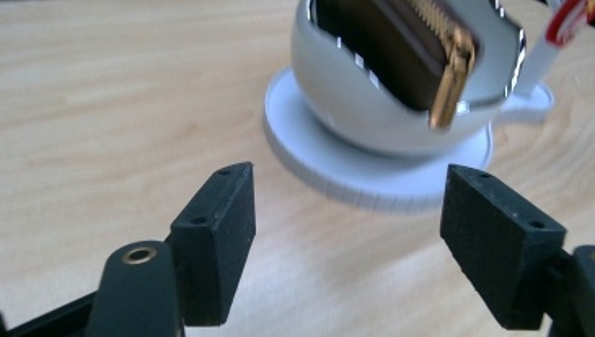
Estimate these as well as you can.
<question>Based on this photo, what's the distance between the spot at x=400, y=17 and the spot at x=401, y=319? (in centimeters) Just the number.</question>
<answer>13.9</answer>
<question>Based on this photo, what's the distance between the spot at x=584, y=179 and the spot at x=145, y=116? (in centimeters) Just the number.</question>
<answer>32.3</answer>
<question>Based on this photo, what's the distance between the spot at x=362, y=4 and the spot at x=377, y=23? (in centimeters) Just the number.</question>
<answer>1.1</answer>
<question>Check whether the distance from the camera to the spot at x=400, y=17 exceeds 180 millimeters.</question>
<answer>no</answer>
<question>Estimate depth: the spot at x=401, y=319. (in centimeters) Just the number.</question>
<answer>17.0</answer>
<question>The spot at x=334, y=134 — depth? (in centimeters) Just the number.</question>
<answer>23.8</answer>
